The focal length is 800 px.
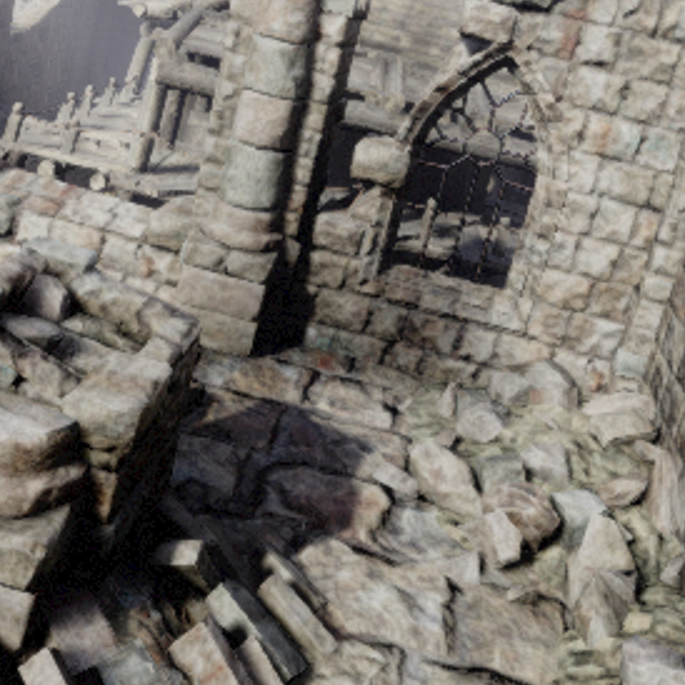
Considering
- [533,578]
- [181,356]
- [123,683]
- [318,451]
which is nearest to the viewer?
[123,683]

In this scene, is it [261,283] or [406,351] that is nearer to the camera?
[261,283]

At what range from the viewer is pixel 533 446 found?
26.6 ft

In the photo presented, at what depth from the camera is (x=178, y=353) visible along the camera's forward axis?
554 centimetres

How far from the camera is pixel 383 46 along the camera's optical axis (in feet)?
54.6

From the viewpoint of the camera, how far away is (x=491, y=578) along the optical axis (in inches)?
282

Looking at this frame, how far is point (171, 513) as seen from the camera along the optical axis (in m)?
6.21

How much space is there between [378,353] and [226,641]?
5.17 m

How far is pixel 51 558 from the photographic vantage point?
186 inches

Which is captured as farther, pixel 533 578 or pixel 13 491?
pixel 533 578

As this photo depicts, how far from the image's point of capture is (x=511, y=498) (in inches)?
286

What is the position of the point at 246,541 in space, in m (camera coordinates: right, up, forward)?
(-0.75, -1.49, 6.88)

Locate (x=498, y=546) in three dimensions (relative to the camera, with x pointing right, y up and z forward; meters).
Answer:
(1.32, -1.62, 7.16)

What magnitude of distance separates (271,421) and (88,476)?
3642 mm

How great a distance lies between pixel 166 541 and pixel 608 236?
5914 mm

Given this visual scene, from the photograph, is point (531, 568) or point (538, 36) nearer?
point (531, 568)

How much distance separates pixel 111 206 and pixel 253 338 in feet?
9.02

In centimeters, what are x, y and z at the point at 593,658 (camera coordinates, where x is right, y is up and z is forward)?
(187, -224, 645)

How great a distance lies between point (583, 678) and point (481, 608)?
0.88 metres

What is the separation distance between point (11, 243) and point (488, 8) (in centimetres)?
656

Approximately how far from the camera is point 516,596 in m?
6.98

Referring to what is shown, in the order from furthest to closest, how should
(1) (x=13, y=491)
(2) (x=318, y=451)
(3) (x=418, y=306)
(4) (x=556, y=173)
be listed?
(3) (x=418, y=306), (4) (x=556, y=173), (2) (x=318, y=451), (1) (x=13, y=491)

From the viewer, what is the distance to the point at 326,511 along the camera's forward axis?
7.45m
